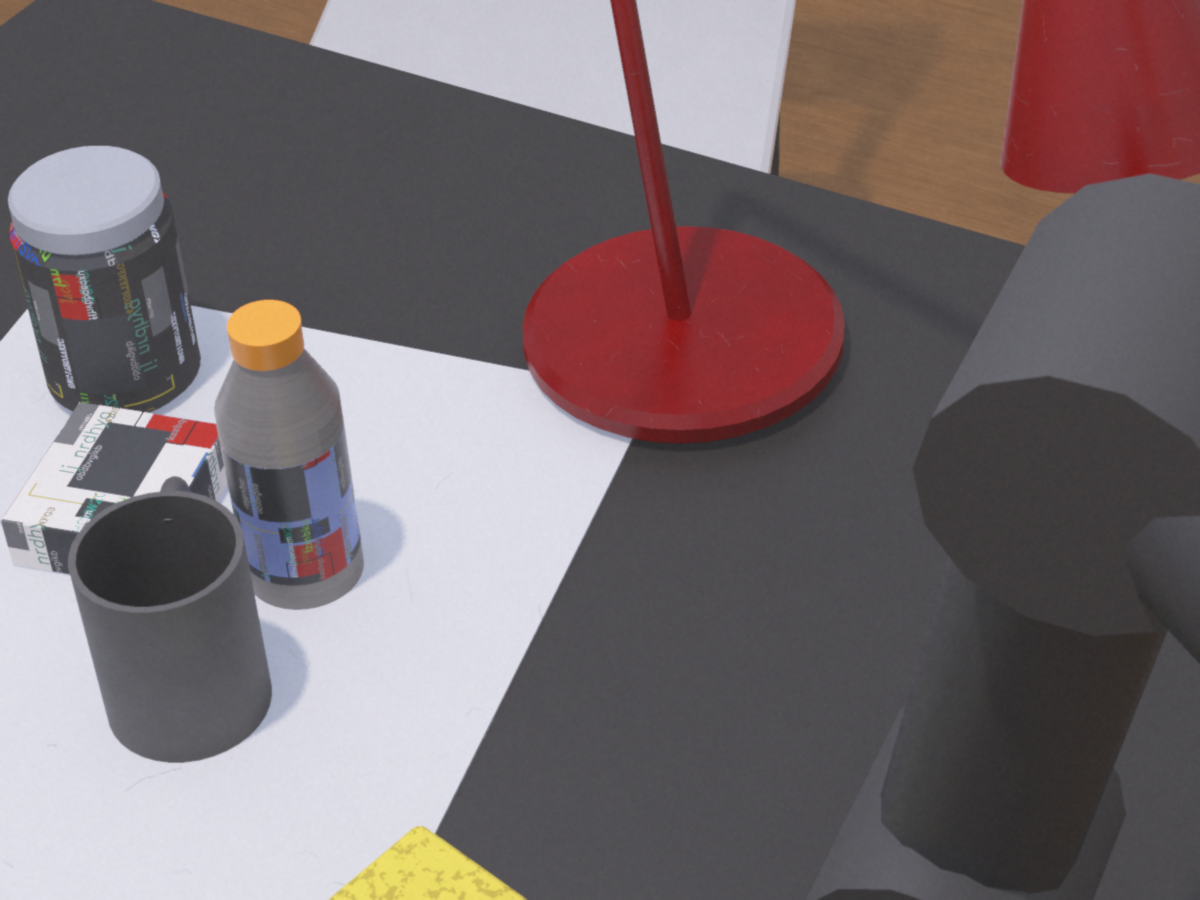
The jar located at 104,279 vs the spot at 867,188, which is nearer the lens? The jar located at 104,279 is closer to the camera.
Judge whether the mug located at 181,650 lies more than 40 cm away from the camera. yes
So how far away from us is the bottle located at 287,462 in this picture? Maybe 98.3 cm.
Give me the depth of the spot at 290,550. It's 101.6 cm away.
Is the distance from the camera to the spot at 1173,28 smaller than the distance from the camera to the spot at 365,482? yes
